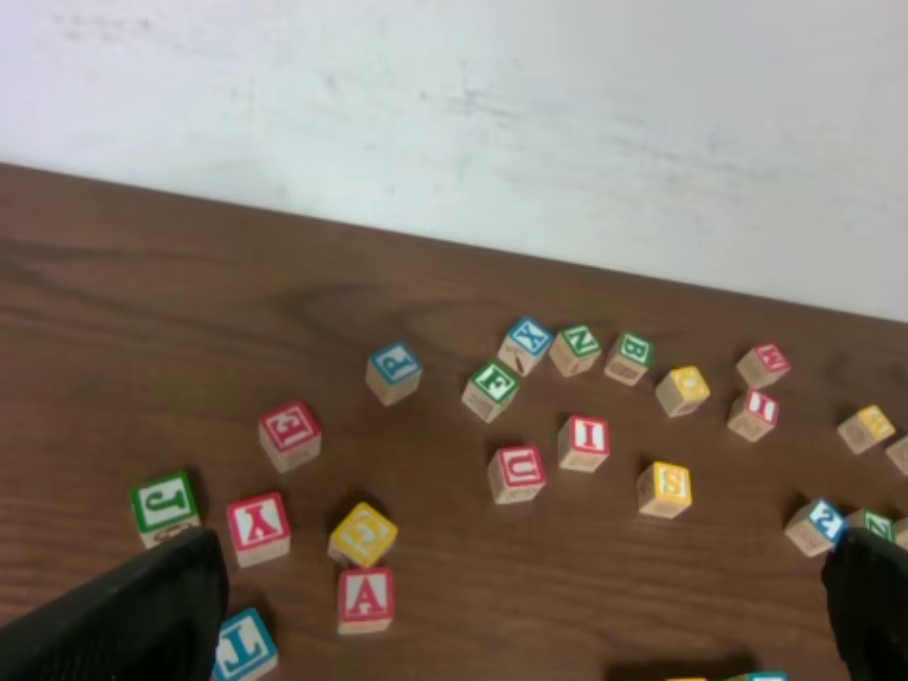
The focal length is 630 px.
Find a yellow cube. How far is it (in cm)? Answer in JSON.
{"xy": [366, 533], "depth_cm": 38.3}
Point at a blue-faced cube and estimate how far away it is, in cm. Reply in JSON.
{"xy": [395, 370], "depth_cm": 45.4}
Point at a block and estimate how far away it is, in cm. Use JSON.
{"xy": [164, 504], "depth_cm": 35.7}
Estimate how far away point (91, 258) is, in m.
0.468
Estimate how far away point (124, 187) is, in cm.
51.5
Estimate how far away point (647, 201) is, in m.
0.567
